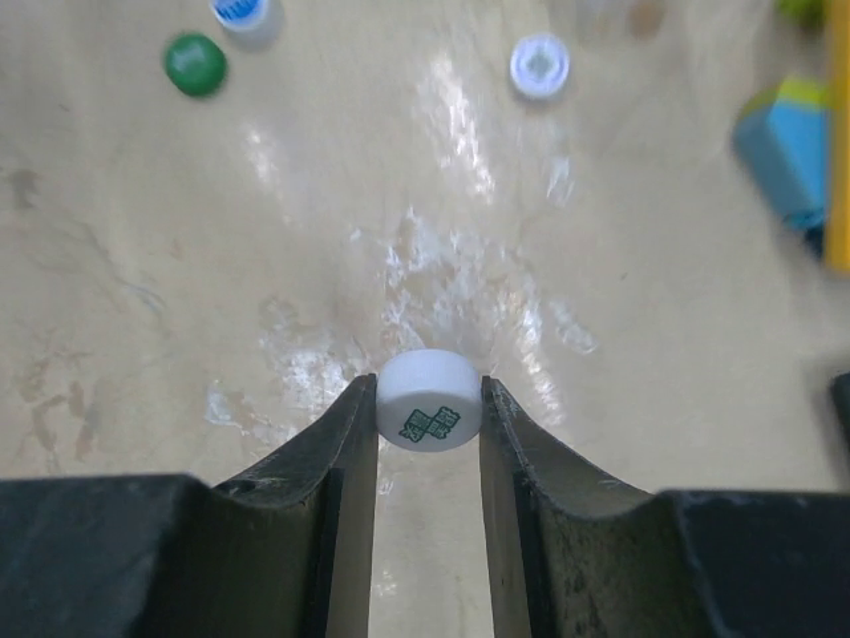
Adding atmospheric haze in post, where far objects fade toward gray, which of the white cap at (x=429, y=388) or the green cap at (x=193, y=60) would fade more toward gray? the green cap
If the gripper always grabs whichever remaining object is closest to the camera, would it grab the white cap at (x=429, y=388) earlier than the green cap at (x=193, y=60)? yes
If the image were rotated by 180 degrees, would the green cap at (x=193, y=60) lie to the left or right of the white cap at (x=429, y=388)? right
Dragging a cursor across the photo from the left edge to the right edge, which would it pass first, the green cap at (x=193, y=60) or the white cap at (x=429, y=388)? the green cap
